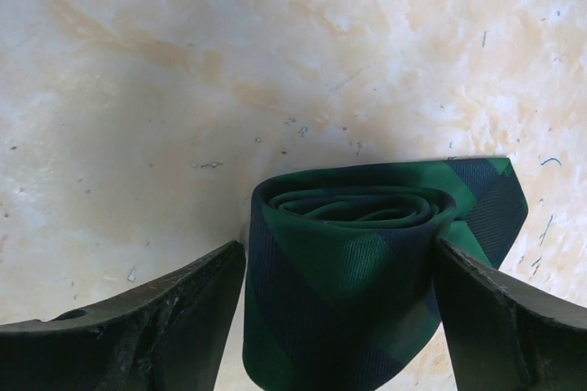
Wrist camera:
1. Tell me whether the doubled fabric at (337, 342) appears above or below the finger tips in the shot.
below
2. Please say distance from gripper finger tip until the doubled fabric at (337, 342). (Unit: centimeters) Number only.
4.1
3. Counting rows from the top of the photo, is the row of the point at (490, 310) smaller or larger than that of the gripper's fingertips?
larger
